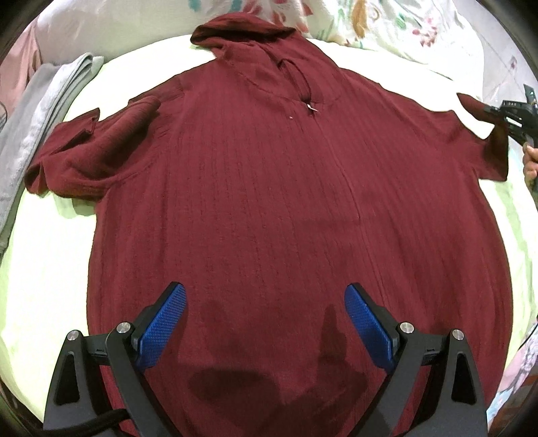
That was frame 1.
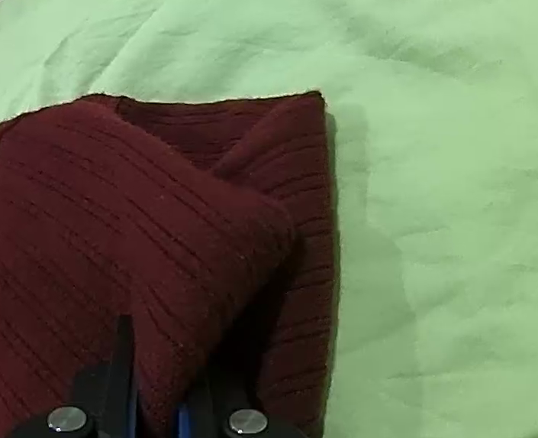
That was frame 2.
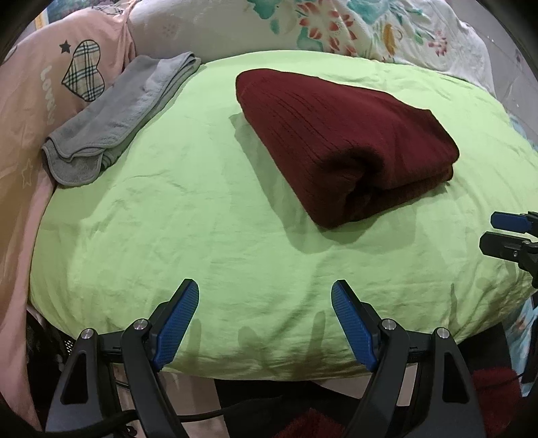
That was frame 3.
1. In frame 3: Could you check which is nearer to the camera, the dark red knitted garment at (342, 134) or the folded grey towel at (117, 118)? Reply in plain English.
Pretty sure it's the dark red knitted garment.
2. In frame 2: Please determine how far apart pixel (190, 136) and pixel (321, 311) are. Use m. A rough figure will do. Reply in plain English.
Roughly 0.07 meters.
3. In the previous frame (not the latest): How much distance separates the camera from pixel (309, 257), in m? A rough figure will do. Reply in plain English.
Pixel (309, 257) sits about 0.12 meters away.
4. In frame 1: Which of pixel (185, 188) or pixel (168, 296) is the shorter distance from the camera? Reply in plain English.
Pixel (168, 296) is closer to the camera.
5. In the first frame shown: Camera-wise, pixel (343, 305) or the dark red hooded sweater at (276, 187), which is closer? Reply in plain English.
Pixel (343, 305) is closer.
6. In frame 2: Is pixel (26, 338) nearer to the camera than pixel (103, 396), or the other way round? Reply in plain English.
Pixel (103, 396).
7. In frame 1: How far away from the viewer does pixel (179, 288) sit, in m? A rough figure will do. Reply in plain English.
Estimated at 0.10 meters.
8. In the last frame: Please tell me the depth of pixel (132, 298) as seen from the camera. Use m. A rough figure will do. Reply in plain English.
Pixel (132, 298) sits about 0.15 meters away.
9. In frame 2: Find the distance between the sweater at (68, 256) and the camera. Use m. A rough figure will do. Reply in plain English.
I'd say 0.12 meters.
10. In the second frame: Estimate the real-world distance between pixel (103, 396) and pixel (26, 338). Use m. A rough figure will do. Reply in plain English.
roughly 0.04 meters
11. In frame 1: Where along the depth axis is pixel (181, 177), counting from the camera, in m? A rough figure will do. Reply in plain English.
Somewhere near 0.17 meters.
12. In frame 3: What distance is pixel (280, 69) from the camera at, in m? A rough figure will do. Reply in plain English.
Depth: 0.40 meters.
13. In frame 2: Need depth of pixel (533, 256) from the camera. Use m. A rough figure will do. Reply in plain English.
It's 0.10 meters away.
